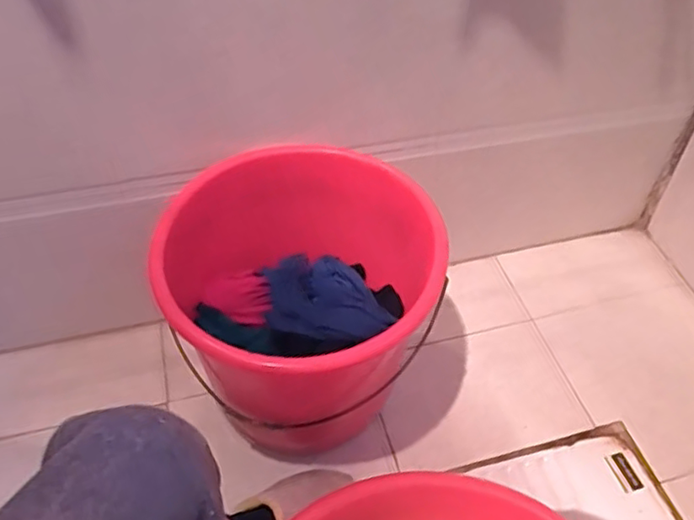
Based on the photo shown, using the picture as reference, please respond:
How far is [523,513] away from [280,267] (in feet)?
1.443

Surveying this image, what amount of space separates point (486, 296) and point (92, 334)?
67.6cm

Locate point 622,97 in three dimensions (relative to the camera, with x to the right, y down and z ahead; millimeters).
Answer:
(427, -252, 956)

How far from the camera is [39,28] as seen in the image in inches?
27.95

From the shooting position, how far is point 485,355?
1020 millimetres

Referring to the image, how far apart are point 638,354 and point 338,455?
52.0 cm

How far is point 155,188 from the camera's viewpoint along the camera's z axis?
85.5 cm

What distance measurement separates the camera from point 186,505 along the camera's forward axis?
392mm

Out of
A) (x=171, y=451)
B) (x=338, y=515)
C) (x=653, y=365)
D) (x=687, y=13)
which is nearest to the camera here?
(x=171, y=451)

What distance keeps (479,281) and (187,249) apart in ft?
1.736

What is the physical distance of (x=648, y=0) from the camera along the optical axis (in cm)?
84.1

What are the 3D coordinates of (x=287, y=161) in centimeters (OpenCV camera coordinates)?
(-8.2, -13.5, 84.9)

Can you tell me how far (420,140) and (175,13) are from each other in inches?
15.28

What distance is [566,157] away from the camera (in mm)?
1025

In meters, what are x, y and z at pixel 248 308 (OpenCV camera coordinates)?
(-0.136, 0.067, 0.851)

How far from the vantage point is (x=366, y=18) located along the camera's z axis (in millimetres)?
785

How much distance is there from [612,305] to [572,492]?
1.150 ft

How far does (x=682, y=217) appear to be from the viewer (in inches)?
45.22

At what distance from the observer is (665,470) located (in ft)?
2.934

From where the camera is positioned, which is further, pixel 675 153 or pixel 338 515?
pixel 675 153

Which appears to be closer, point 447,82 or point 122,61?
point 122,61

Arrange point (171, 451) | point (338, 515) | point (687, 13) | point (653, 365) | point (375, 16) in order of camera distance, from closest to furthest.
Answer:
point (171, 451) < point (338, 515) < point (375, 16) < point (687, 13) < point (653, 365)
